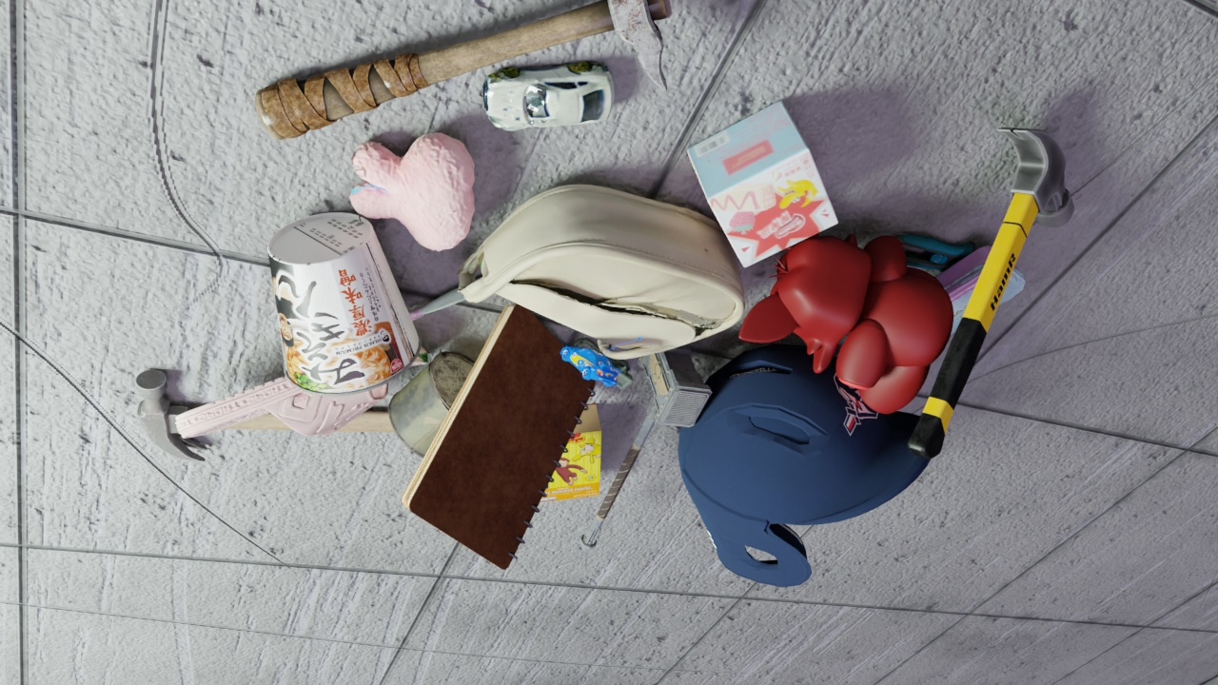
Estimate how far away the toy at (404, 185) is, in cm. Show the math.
Edge pixels: (349, 195), (474, 195)
True span across the line of sight ≈ 10.4 cm
Span in the image = 474 - 349 = 125 px
Focal length ≈ 870 px
Distance = focal length · true span / span in the image = 870 · 10.4 / 125 = 72.4 cm
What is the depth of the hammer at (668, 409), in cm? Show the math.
Edge pixels: (661, 353), (593, 546)
True span across the line of sight ≈ 23.1 cm
Span in the image = √((661 - 593)² + (546 - 353)²) = 205 px
Distance = focal length · true span / span in the image = 870 · 23.1 / 205 = 98.0 cm
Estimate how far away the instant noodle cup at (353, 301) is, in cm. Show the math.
Edge pixels: (344, 211), (344, 393)
True span across the line of sight ≈ 15.8 cm
Span in the image = 393 - 211 = 182 px
Distance = focal length · true span / span in the image = 870 · 15.8 / 182 = 75.5 cm
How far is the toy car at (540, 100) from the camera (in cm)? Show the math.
Edge pixels: (483, 101), (613, 91)
True span across the line of sight ≈ 10.5 cm
Span in the image = √((613 - 483)² + (101 - 91)²) = 130 px
Distance = focal length · true span / span in the image = 870 · 10.5 / 130 = 70.3 cm
